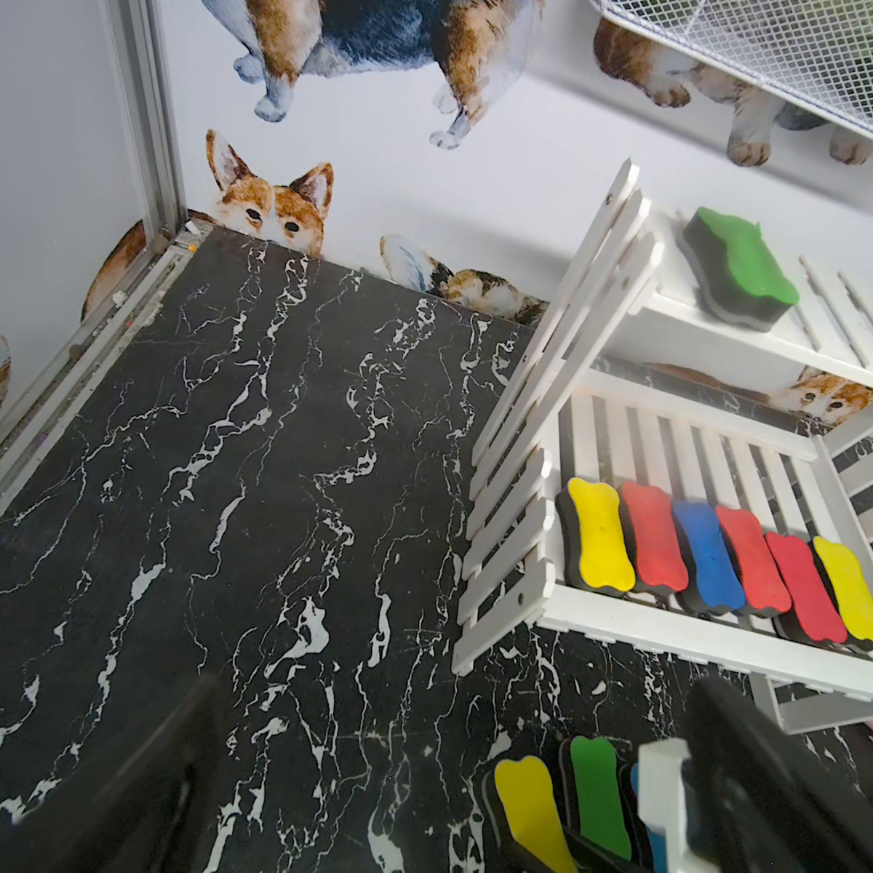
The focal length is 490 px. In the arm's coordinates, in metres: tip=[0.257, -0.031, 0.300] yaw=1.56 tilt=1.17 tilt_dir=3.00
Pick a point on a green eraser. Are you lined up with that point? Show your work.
Green eraser: at (746, 289)
Spot straight below the gripper: (320, 804)
Gap right in the picture ≈ 0.138 m
Gap up in the picture ≈ 0.169 m
Picture right, in the arm's axes = (cos(yaw), sin(yaw)) = (cos(1.56), sin(1.56)) = (0.011, 1.000)
Picture up, in the arm's axes = (-sin(yaw), cos(yaw)) = (-1.000, 0.011)
Move = gap right × picture right + gap up × picture up = 0.138 × (0.011, 1.000) + 0.169 × (-1.000, 0.011) = (-0.167, 0.140) m
Goal = tip + move = (0.257, -0.031) + (-0.167, 0.140) = (0.090, 0.109) m
Length of the move = √((-0.167)² + 0.140²) = 0.218 m
Lined up (within 0.02 m)? 0.218 ≥ 0.02, so no
